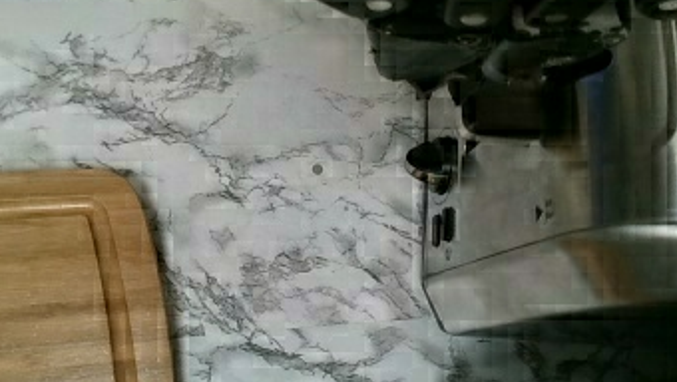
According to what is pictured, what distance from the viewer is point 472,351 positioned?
33.4 cm

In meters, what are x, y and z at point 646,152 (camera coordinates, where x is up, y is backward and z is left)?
(0.011, -0.180, -0.089)

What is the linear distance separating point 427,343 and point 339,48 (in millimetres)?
175

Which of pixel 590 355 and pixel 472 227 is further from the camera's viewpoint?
pixel 590 355

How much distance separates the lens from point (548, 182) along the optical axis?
0.667ft

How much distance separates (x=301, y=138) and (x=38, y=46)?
0.490 ft

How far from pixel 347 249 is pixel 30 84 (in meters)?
0.190

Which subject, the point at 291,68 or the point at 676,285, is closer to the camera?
the point at 676,285

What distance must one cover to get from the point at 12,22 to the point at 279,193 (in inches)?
6.73

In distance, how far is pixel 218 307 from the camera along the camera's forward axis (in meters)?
0.316

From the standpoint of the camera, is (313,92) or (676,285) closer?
(676,285)

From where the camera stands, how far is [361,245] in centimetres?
33.7

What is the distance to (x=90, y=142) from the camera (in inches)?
12.79

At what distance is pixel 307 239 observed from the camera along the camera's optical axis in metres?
0.333

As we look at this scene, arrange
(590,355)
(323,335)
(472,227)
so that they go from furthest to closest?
(590,355)
(323,335)
(472,227)

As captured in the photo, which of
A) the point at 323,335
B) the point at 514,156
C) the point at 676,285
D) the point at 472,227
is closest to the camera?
the point at 676,285

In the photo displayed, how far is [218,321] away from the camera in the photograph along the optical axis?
1.030ft

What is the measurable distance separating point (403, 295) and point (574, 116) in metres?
0.164

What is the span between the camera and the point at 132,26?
13.55 inches

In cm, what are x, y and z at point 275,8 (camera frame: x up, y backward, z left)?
(10.6, -36.1, 3.7)

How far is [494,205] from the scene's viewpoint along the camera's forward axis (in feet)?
0.779

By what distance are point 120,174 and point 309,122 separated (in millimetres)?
106

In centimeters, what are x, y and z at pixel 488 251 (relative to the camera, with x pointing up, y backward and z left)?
(-2.4, -24.0, -5.9)
